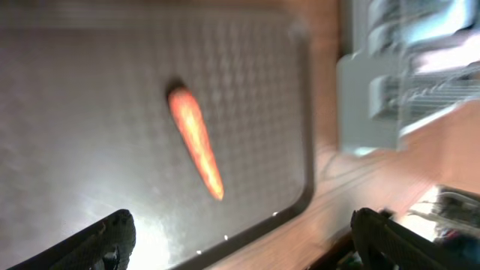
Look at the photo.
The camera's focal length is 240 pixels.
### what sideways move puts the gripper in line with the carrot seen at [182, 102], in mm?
It comes to 57 mm left.

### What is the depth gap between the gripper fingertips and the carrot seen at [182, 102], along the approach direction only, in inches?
The carrot seen at [182, 102] is 6.1 in ahead.

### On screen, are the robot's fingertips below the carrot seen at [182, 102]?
Yes.

